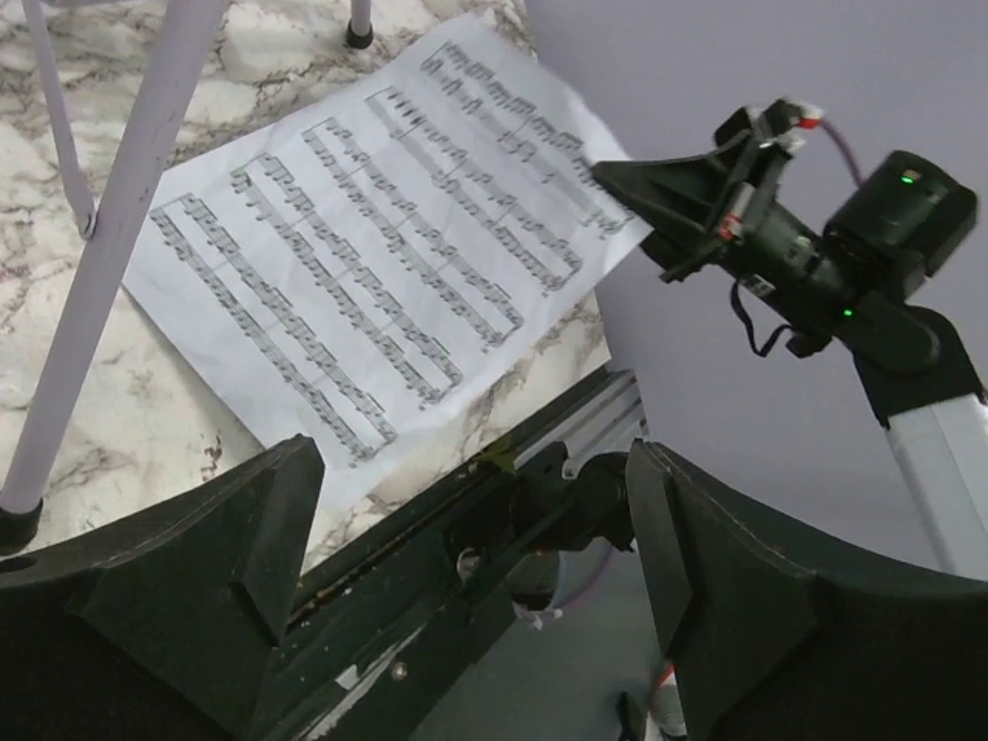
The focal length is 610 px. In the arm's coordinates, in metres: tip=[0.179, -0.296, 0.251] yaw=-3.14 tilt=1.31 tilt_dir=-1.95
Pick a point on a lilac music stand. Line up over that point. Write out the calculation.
Lilac music stand: at (182, 45)
Going straight down, the gripper lands at: (83, 488)
Error right in the image ≈ -0.054 m (measured in the arm's xy plane; from this camera angle, the point appears right of the landing spot)
Error up in the image ≈ 0.117 m
Image right, in the arm's axes = (cos(yaw), sin(yaw)) = (cos(-3.14), sin(-3.14)) = (-1.000, -0.002)
Image up, in the arm's axes = (-sin(yaw), cos(yaw)) = (0.002, -1.000)
Move = error right · image right + error up · image up = -0.054 · (-1.000, -0.002) + 0.117 · (0.002, -1.000) = (0.054, -0.117) m
Goal = tip + move = (0.179, -0.296) + (0.054, -0.117) = (0.233, -0.413) m
Distance to move = √(0.054² + (-0.117)²) = 0.129 m
Lined up already (within 0.02 m)? 0.129 ≥ 0.02, so no
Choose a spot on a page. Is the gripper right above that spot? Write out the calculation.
Page: at (351, 266)
Going straight down, the gripper lands at: (83, 488)
Error right in the image ≈ 0.123 m
Error up in the image ≈ 0.150 m
Image right, in the arm's axes = (cos(yaw), sin(yaw)) = (cos(-3.14), sin(-3.14)) = (-1.000, -0.002)
Image up, in the arm's axes = (-sin(yaw), cos(yaw)) = (0.002, -1.000)
Move = error right · image right + error up · image up = 0.123 · (-1.000, -0.002) + 0.150 · (0.002, -1.000) = (-0.123, -0.150) m
Goal = tip + move = (0.179, -0.296) + (-0.123, -0.150) = (0.056, -0.446) m
Distance to move = √((-0.123)² + (-0.150)²) = 0.194 m
Lined up (within 0.02 m)? 0.194 ≥ 0.02, so no
